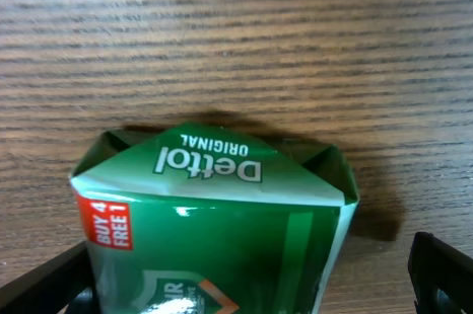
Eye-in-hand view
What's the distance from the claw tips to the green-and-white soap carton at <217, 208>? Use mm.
about 39 mm
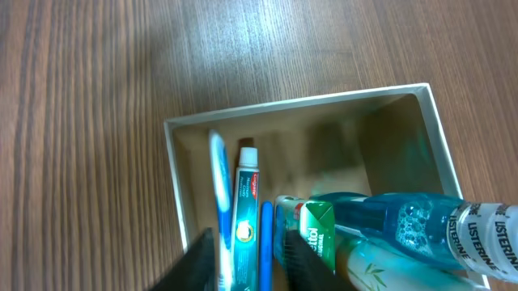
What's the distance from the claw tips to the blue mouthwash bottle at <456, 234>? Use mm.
about 98 mm
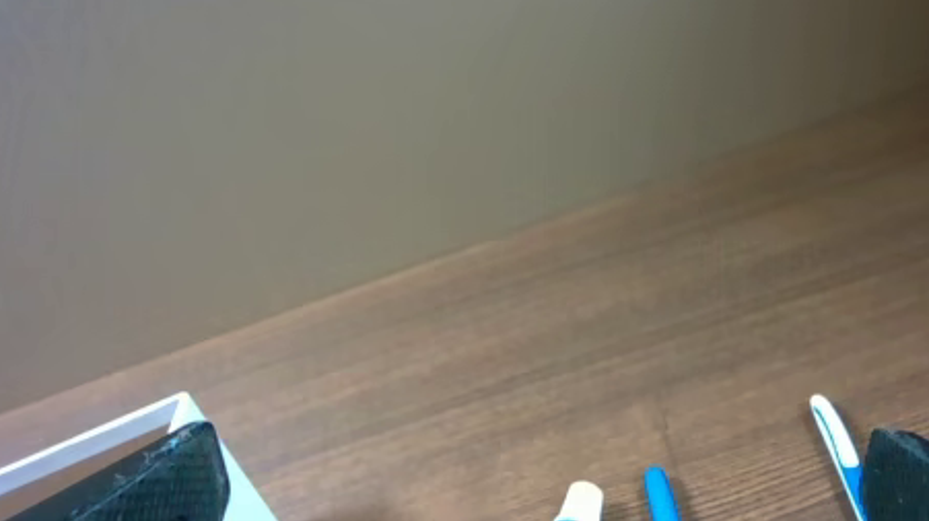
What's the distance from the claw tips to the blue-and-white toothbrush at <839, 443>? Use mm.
about 251 mm
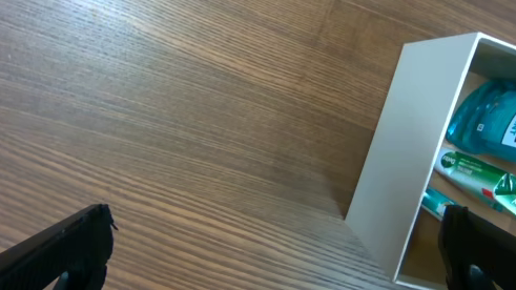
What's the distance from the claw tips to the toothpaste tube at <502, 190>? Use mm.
about 236 mm
